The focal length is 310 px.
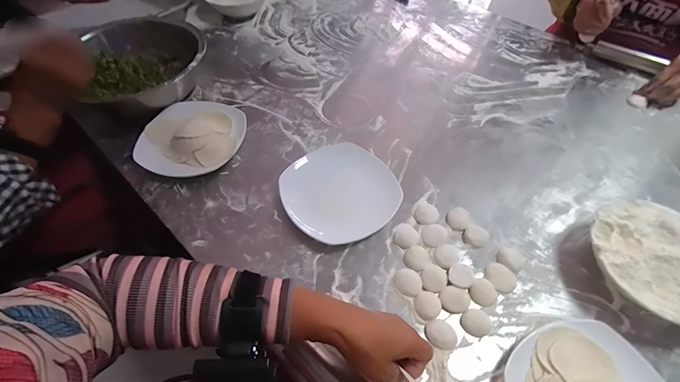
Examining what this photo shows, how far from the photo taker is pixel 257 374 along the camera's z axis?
0.921 feet

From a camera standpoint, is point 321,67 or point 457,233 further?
point 321,67

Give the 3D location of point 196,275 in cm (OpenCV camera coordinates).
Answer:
(-13.4, 7.9, 28.6)

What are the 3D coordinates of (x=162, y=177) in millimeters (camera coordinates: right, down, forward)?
(-295, -23, 512)

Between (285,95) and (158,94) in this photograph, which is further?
(285,95)

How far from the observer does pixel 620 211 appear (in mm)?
432

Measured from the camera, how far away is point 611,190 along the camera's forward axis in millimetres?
519

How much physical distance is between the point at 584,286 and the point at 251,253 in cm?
47.5

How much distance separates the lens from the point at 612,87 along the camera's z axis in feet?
2.247

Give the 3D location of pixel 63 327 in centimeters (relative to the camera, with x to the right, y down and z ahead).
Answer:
(-19.7, 9.7, 21.8)

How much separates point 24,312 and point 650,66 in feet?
3.742

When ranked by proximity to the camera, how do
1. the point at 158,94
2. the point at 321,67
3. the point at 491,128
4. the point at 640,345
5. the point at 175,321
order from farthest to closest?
the point at 321,67
the point at 491,128
the point at 158,94
the point at 640,345
the point at 175,321

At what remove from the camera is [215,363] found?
10.73 inches

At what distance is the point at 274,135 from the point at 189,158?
0.152 metres

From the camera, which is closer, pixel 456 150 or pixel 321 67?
pixel 456 150

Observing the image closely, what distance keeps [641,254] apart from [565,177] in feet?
0.578

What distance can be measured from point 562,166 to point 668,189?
0.545 ft

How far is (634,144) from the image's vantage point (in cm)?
58.8

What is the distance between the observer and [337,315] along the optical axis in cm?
29.0

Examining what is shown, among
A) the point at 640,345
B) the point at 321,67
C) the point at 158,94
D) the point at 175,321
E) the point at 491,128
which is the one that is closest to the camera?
the point at 175,321

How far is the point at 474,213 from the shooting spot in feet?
1.605

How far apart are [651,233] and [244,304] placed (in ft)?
1.703

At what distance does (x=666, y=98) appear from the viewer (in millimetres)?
631
